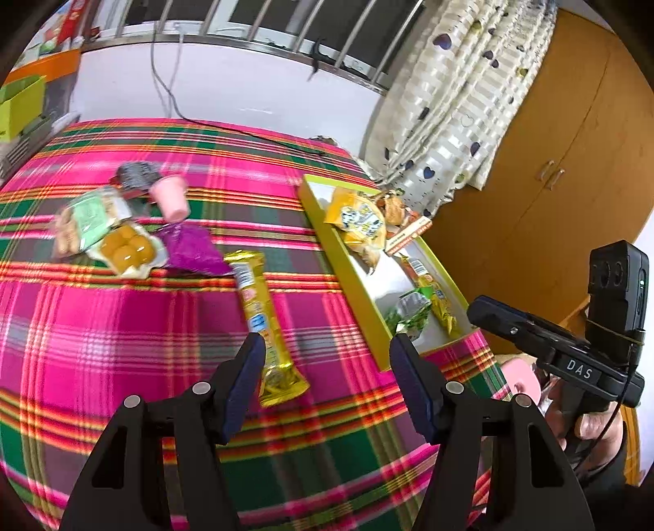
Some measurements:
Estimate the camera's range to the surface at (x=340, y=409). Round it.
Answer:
18 cm.
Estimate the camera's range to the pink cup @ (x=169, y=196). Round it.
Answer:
21 cm.
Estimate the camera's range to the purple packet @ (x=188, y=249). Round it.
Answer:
18 cm.
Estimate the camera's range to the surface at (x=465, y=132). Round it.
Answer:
71 cm.
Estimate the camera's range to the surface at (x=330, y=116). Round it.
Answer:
71 cm.
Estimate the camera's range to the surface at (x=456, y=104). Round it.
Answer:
62 cm.
